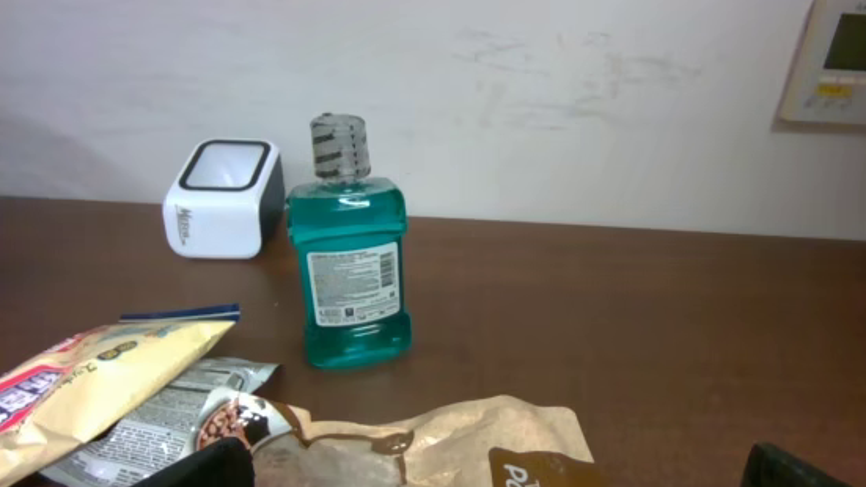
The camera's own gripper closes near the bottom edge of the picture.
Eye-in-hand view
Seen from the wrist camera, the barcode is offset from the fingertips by 7.2 centimeters to the left.
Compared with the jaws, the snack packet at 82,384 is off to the left.
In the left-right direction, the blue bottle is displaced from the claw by 9.4 centimeters to the left.
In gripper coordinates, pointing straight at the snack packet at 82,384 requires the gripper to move down.
